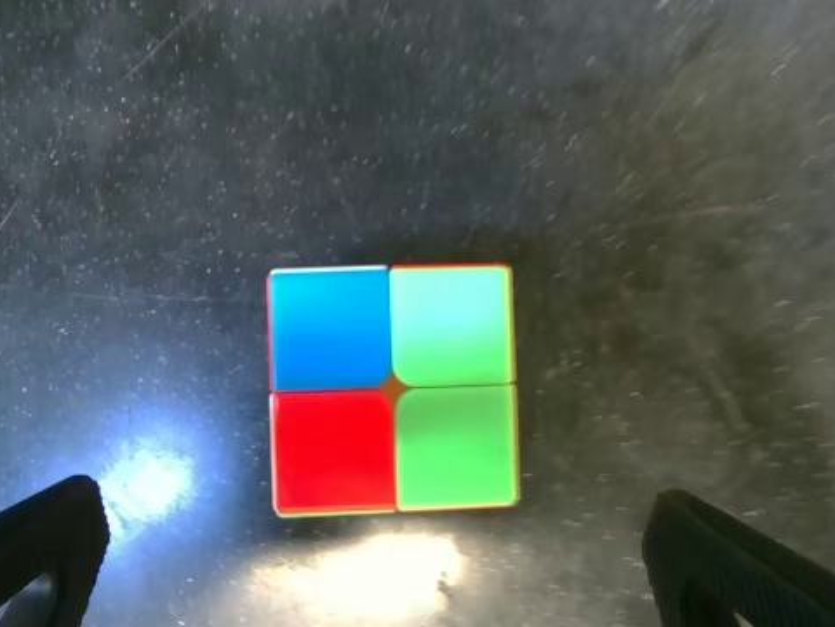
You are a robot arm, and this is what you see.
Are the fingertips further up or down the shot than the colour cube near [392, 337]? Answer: down
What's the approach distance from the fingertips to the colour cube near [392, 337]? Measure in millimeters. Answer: 27 mm
